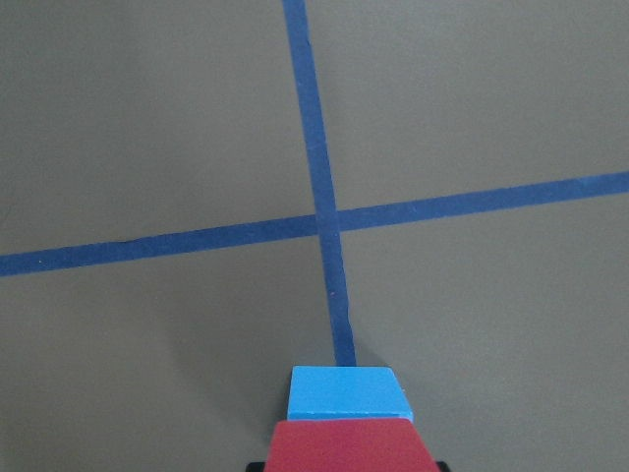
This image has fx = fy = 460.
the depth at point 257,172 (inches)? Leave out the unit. 8.4
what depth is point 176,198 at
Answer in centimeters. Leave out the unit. 21.4
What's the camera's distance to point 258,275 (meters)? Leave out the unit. 0.217
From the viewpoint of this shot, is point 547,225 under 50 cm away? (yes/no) yes
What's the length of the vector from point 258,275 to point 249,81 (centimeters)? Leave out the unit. 9.0
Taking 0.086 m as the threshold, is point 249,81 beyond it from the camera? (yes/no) yes
